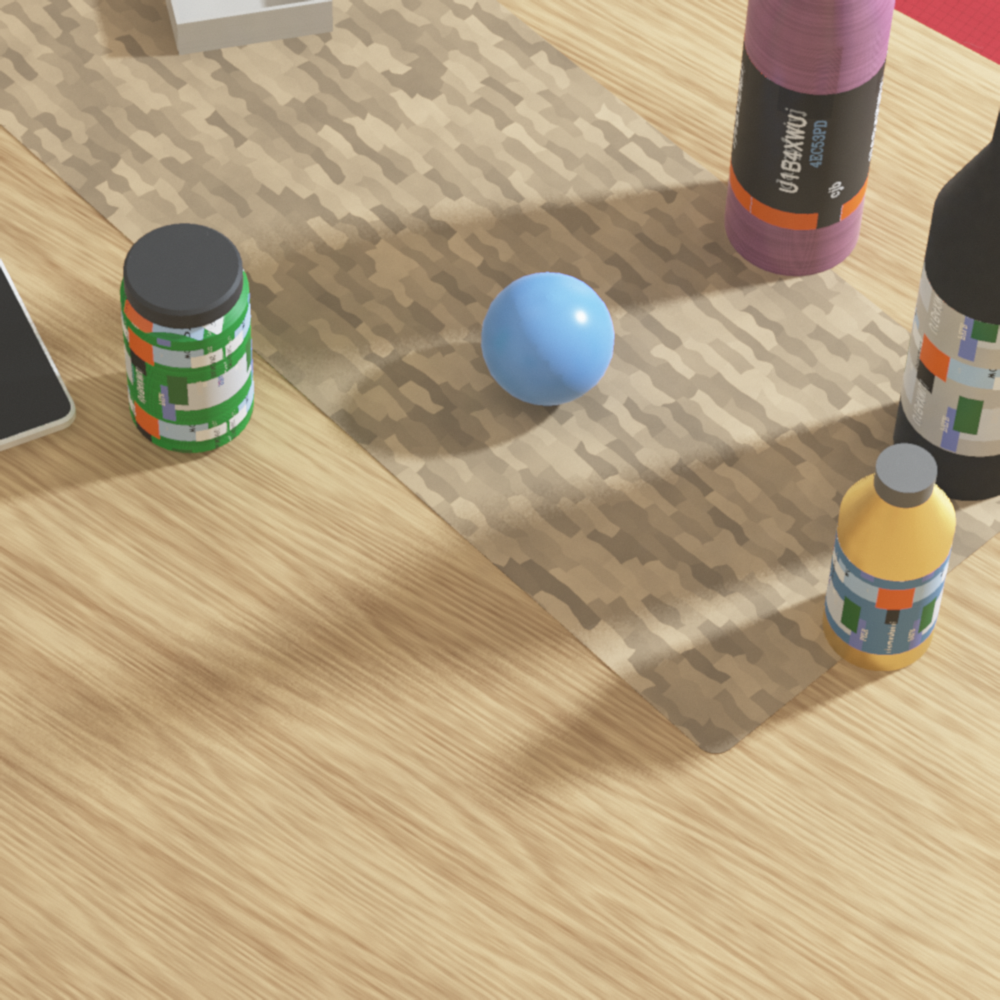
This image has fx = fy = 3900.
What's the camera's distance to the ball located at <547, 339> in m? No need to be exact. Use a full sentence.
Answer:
Relative to the camera, the ball located at <547, 339> sits at a depth of 2.0 m.
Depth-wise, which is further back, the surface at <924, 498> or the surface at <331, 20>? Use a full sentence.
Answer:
Between the surface at <924, 498> and the surface at <331, 20>, the greater distance from the camera belongs to the surface at <331, 20>.
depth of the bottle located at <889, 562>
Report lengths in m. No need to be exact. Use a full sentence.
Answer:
Looking through the camera, the bottle located at <889, 562> is about 1.9 m away.
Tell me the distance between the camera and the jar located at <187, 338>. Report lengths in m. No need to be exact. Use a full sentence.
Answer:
The jar located at <187, 338> has a depth from the camera of 2.0 m.
